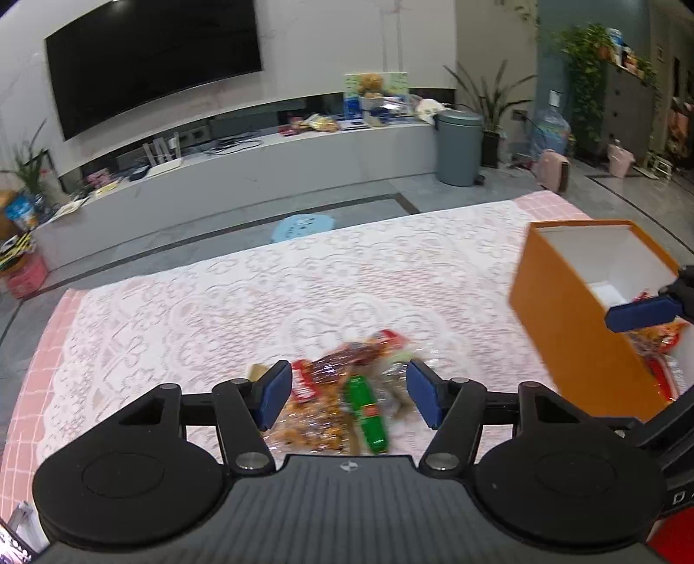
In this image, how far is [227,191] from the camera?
1519mm

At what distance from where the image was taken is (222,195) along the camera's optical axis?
1526 millimetres

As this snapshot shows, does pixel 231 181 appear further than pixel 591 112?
No

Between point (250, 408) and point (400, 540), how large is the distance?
0.067 metres

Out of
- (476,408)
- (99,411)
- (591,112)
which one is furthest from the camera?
(591,112)

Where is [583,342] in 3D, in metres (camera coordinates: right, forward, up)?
(0.217, 0.239, -0.047)

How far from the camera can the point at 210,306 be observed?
42.3cm

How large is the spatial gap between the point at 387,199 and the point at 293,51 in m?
0.971

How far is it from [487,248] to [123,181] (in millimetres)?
1788

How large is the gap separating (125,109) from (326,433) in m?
1.808

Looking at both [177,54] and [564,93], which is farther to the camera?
[564,93]

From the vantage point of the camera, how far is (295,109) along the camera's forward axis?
1.630 m

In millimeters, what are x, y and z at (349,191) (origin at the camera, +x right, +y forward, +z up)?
(7, 1644, 515)

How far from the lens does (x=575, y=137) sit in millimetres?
1996

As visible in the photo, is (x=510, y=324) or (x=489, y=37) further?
(x=489, y=37)

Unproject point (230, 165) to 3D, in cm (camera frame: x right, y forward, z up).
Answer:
(-58.3, 144.7, 61.6)

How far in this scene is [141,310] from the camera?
0.426 meters

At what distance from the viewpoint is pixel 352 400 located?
0.285 metres

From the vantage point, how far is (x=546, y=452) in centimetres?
5.5

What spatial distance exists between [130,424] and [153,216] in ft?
5.706

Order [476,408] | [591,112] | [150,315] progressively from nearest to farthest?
[476,408], [150,315], [591,112]

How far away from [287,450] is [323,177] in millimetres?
1554

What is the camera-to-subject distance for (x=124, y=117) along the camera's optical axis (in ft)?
4.177
